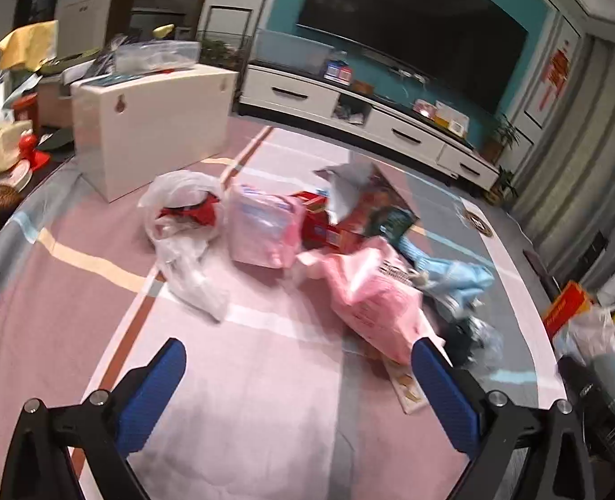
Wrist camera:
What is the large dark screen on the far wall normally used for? It is normally used for watching programmes and films.
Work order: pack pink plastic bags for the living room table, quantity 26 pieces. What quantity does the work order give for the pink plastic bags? 26 pieces
Are the camera and pixel <138, 227> more than 9 cm apart? yes
Could you estimate how far pixel <145, 473> is from the camera? Measure in cm. Roughly is fine. 9 cm
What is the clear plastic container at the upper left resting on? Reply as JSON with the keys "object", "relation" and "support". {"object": "clear plastic container", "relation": "on", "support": "white box"}
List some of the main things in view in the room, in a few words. Table, plastic bags, packages, television, drawers, curtain
